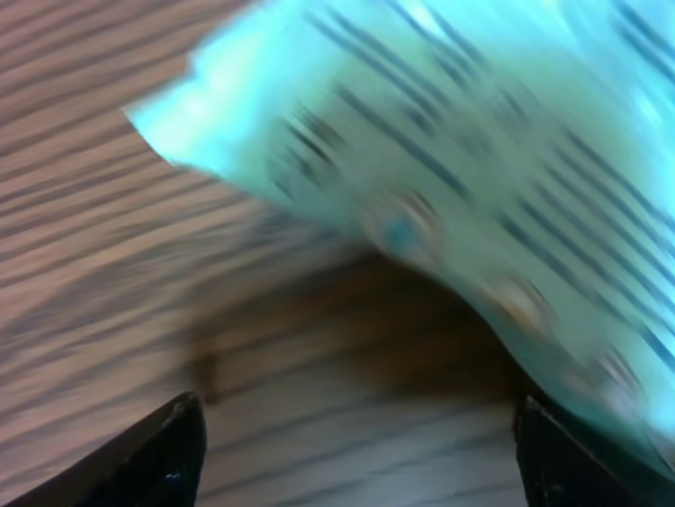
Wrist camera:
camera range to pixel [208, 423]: 10.8 cm.
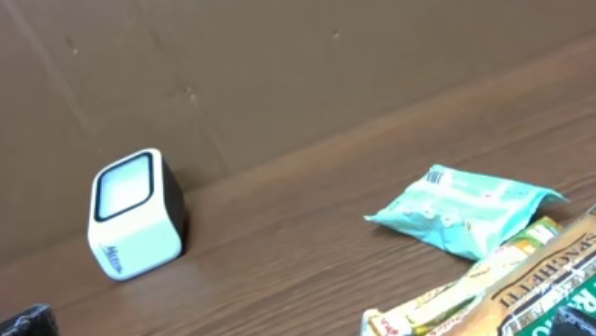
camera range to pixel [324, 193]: 52.6 cm.
